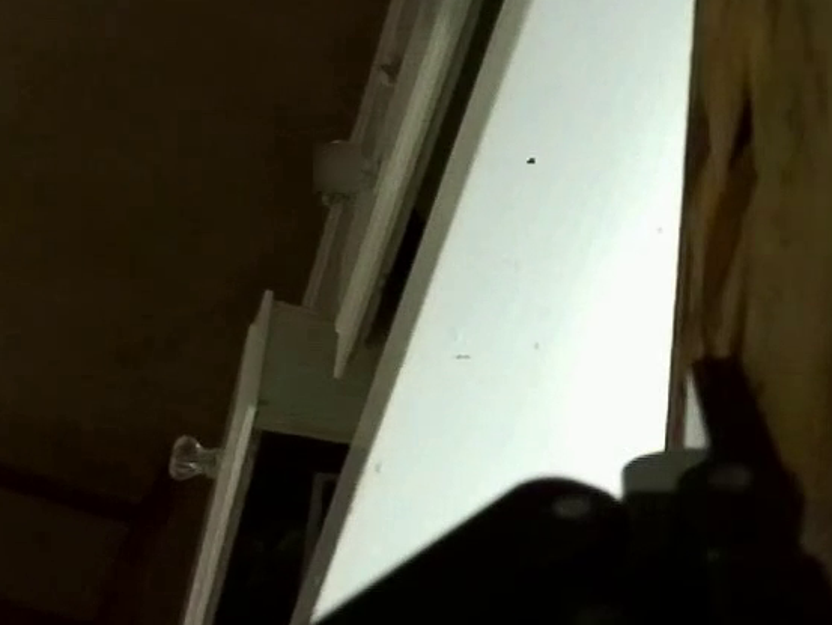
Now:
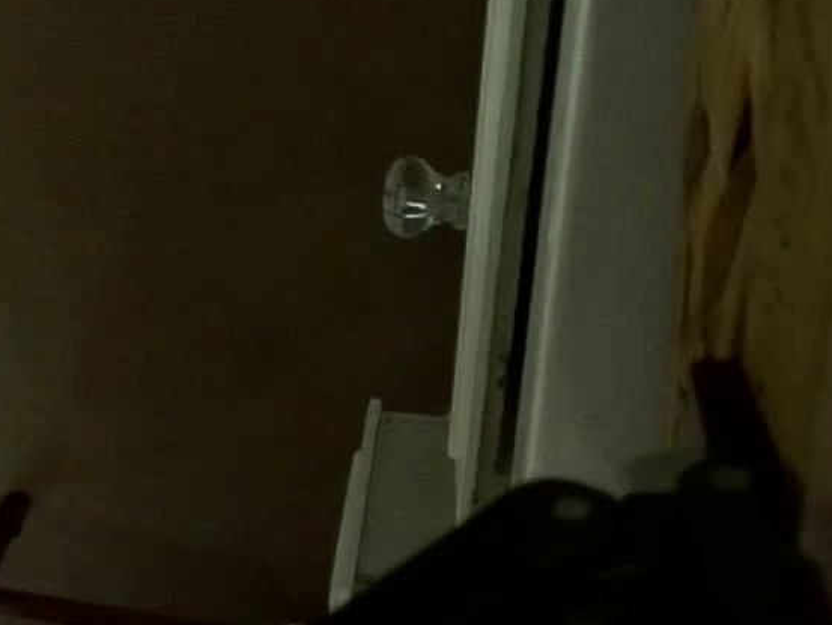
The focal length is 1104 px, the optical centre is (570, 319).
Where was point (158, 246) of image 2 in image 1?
[31, 132]
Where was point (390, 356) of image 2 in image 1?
[223, 263]
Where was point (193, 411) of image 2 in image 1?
[32, 282]
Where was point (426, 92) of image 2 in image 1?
[298, 49]
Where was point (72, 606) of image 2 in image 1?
out of view
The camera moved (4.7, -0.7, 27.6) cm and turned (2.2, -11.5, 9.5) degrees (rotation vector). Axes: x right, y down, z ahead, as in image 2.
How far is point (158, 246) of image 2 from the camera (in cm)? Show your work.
Match in image 1: (31, 132)
Lens distortion: small
With the camera's turn undone = (31, 132) rotated by (-2.2, 11.5, -9.5) degrees = (267, 254)
Parallax in x = 267 - 158 = 109 px
Pixels from centre = 267 - 570 = -303 px
Depth = (focal length · move right - pixels from centre · move ahead) / parallax = (1104 · 4.7 - (-303) · 27.6) / 109 = (5188.8 - (-8362.8)) / 109 = 13551.6 / 109 = 124.3 cm
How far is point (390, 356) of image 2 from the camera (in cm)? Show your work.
Match in image 1: (223, 263)
Lens distortion: small
With the camera's turn undone = (223, 263) rotated by (-2.2, 11.5, -9.5) degrees = (453, 345)
Parallax in x = 453 - 390 = 63 px
Pixels from centre = 453 - 570 = -117 px
Depth = (focal length · move right - pixels from centre · move ahead) / parallax = (1104 · 4.7 - (-117) · 27.6) / 63 = (5188.8 - (-3229.2)) / 63 = 8418 / 63 = 133.6 cm
